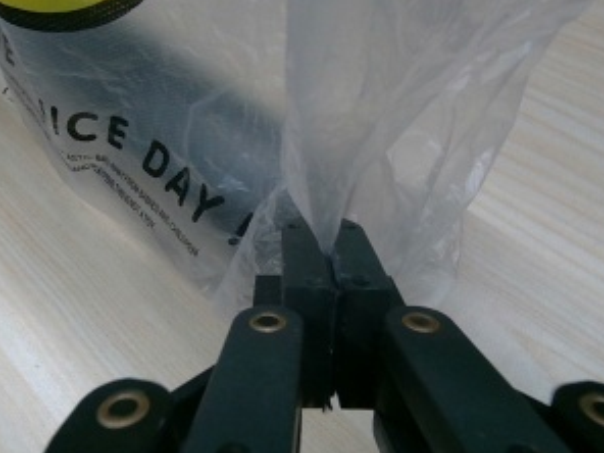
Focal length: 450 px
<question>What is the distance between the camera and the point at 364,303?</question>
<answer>0.078m</answer>
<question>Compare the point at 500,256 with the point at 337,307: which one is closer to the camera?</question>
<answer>The point at 337,307</answer>
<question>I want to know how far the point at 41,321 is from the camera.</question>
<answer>0.200m</answer>
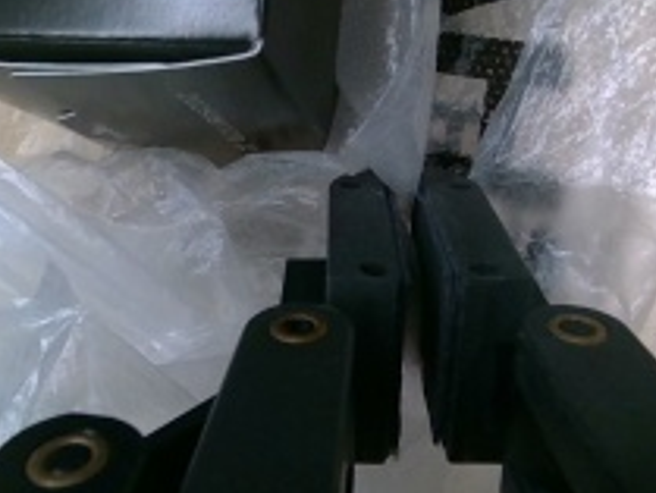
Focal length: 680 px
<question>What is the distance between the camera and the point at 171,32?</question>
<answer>0.075m</answer>
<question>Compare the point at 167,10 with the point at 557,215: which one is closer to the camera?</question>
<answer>The point at 167,10</answer>
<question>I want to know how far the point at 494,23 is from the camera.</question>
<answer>0.103m</answer>
